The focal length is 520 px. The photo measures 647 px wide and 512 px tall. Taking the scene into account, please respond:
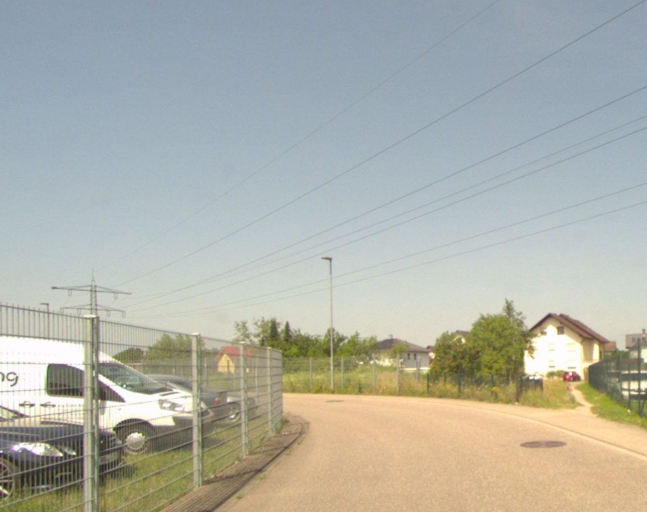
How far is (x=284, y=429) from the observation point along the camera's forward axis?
14.4 meters

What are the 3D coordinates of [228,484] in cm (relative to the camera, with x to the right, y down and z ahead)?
(-141, 339, 799)

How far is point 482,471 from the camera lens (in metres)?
7.39

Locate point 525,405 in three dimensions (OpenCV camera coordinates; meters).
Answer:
(7.03, 5.07, 16.94)

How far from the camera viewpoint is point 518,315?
66403 millimetres

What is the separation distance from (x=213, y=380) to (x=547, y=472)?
5.28 m

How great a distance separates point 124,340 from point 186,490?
9.01 ft

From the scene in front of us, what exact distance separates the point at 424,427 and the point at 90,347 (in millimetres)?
9658

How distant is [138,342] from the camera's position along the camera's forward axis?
20.8 ft

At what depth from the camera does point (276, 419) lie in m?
13.2

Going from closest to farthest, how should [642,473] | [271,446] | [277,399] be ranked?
[642,473] → [271,446] → [277,399]

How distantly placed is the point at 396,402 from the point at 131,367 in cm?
1792

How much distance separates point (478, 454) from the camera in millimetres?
8732

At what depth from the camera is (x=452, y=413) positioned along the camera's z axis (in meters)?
16.3

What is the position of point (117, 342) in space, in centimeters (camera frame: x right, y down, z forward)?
(-195, 89, 588)

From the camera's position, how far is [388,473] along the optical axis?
25.8ft

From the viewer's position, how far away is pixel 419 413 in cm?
1721

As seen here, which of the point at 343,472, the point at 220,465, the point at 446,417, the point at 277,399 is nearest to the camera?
the point at 343,472

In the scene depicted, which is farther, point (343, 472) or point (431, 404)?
point (431, 404)

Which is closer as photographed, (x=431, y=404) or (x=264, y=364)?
(x=264, y=364)

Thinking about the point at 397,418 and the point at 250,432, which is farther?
the point at 397,418

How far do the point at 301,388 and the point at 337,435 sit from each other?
18949mm

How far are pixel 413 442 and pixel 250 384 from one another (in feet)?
11.7
